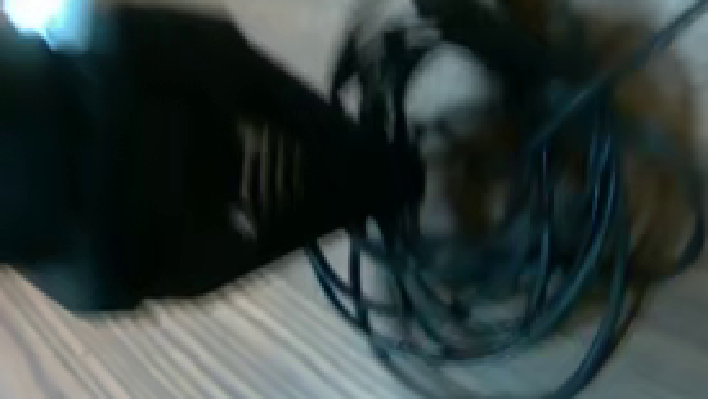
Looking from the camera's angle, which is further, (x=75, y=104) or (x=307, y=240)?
(x=307, y=240)

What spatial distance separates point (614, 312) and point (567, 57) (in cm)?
7.4

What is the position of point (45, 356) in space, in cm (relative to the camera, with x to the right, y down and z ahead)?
(-15.5, 8.0, 46.6)

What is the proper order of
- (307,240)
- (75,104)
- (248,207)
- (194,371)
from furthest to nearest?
(194,371), (307,240), (248,207), (75,104)

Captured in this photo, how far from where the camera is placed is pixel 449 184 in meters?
0.265

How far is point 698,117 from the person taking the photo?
0.203 meters

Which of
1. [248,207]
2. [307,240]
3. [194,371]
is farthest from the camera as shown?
[194,371]

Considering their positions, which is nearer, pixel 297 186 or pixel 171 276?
pixel 171 276

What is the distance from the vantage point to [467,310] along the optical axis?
25.1 cm

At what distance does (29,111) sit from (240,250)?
0.053 meters

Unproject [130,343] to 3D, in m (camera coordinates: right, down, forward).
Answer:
(-0.098, 0.065, 0.404)

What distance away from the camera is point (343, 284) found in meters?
0.285

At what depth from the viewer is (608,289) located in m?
0.220

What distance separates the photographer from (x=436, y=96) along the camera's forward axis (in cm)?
27.1

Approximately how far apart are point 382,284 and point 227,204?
0.098m

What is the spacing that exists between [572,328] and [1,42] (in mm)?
155

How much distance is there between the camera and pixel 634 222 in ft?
0.709

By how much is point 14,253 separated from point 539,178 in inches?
5.09

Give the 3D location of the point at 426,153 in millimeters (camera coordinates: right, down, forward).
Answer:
(24, -15, 273)

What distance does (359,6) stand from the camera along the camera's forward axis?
0.990ft

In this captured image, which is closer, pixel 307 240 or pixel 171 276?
pixel 171 276

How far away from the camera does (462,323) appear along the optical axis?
25.1cm

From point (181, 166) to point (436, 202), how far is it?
0.360ft
